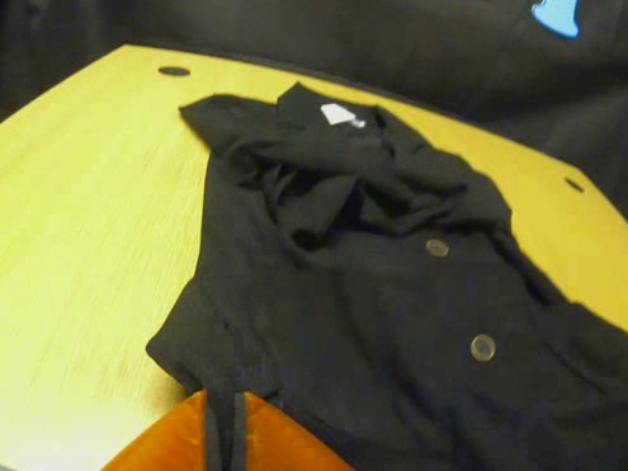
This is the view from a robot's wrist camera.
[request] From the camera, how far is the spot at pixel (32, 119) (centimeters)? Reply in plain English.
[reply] Relative to the camera, the spot at pixel (32, 119) sits at a depth of 33.5 centimeters.
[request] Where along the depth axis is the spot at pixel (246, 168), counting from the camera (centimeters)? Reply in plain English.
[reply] Relative to the camera, the spot at pixel (246, 168) sits at a depth of 33.2 centimeters.
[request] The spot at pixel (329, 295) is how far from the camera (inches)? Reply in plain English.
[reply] Seen from the camera, the spot at pixel (329, 295) lies at a depth of 10.1 inches.
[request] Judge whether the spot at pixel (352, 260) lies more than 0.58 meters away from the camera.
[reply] No
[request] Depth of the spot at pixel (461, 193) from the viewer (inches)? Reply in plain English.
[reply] Along the camera's viewing axis, the spot at pixel (461, 193) is 15.0 inches out.
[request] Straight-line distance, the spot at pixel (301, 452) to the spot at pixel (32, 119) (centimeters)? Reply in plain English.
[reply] The distance separating the spot at pixel (301, 452) and the spot at pixel (32, 119) is roughly 43.1 centimeters.
